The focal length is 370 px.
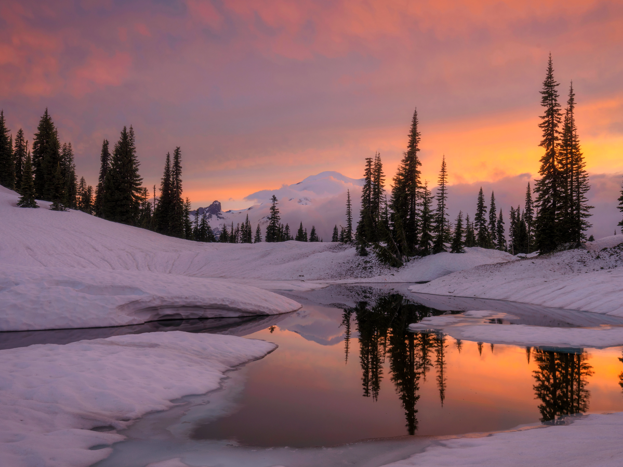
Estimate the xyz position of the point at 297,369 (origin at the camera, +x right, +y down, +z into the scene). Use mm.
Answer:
(-352, 3863, 10472)

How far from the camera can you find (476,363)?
35.1 ft

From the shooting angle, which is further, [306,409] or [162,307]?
[162,307]

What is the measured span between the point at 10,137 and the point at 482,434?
9360cm

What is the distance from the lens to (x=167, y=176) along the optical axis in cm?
7621

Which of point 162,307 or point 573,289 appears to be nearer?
point 162,307

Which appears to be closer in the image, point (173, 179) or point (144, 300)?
point (144, 300)

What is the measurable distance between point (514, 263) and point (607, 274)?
1007 cm

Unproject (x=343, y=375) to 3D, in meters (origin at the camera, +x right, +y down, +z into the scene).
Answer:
(0.89, 3.85, 9.84)

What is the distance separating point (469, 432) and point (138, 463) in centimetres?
528

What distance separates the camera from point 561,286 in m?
23.0

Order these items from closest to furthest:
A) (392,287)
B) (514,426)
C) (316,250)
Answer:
1. (514,426)
2. (392,287)
3. (316,250)

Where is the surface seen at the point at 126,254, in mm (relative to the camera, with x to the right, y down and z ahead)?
(-21815, 2475, 45747)

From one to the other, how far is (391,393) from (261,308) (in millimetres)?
12940

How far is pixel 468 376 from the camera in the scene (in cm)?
947

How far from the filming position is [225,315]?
19.3m

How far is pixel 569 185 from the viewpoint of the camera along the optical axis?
3691 centimetres

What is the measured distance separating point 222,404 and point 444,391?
503 cm

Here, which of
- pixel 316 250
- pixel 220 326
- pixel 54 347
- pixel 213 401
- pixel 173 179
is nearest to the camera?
pixel 213 401

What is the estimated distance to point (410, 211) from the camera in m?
51.9

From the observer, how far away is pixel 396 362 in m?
10.9

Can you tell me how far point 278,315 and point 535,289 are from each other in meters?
18.1

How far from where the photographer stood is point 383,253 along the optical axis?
51057 mm
